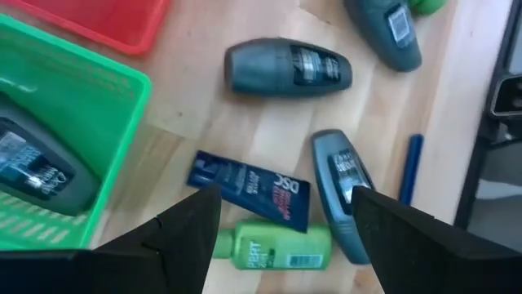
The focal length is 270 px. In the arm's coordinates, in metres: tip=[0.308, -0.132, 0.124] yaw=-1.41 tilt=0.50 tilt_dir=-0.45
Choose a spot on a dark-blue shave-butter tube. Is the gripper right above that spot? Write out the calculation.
Dark-blue shave-butter tube: pixel (269, 193)
Spot straight below the gripper: (239, 181)
Gap right in the picture ≈ 0.026 m
Gap up in the picture ≈ -0.009 m
Picture right, in the arm's axes = (cos(yaw), sin(yaw)) = (cos(-1.41), sin(-1.41)) = (0.160, -0.987)
Picture up, in the arm's axes = (-sin(yaw), cos(yaw)) = (0.987, 0.160)
Move = gap right × picture right + gap up × picture up = 0.026 × (0.160, -0.987) + (-0.009) × (0.987, 0.160) = (-0.005, -0.027) m
Target = tip + move = (0.308, -0.132) + (-0.005, -0.027) = (0.303, -0.159) m
Length of the move = √((-0.005)² + (-0.027)²) = 0.027 m
Lined up (within 0.02 m)? 0.027 ≥ 0.02, so no
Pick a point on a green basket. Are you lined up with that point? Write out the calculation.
Green basket: pixel (84, 94)
Spot straight below the gripper: (239, 181)
Gap right in the picture ≈ -0.111 m
Gap up in the picture ≈ 0.065 m
Picture right, in the arm's axes = (cos(yaw), sin(yaw)) = (cos(-1.41), sin(-1.41)) = (0.160, -0.987)
Picture up, in the arm's axes = (-sin(yaw), cos(yaw)) = (0.987, 0.160)
Move = gap right × picture right + gap up × picture up = -0.111 × (0.160, -0.987) + 0.065 × (0.987, 0.160) = (0.046, 0.120) m
Target = tip + move = (0.308, -0.132) + (0.046, 0.120) = (0.354, -0.012) m
Length of the move = √(0.046² + 0.120²) = 0.129 m
Lined up (within 0.02 m)? 0.129 ≥ 0.02, so no
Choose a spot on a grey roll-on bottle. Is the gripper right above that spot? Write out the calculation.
Grey roll-on bottle: pixel (276, 66)
Spot straight below the gripper: (239, 181)
Gap right in the picture ≈ 0.022 m
Gap up in the picture ≈ 0.083 m
Picture right, in the arm's axes = (cos(yaw), sin(yaw)) = (cos(-1.41), sin(-1.41)) = (0.160, -0.987)
Picture up, in the arm's axes = (-sin(yaw), cos(yaw)) = (0.987, 0.160)
Move = gap right × picture right + gap up × picture up = 0.022 × (0.160, -0.987) + 0.083 × (0.987, 0.160) = (0.085, -0.008) m
Target = tip + move = (0.308, -0.132) + (0.085, -0.008) = (0.393, -0.140) m
Length of the move = √(0.085² + (-0.008)²) = 0.085 m
Lined up (within 0.02 m)? 0.085 ≥ 0.02, so no
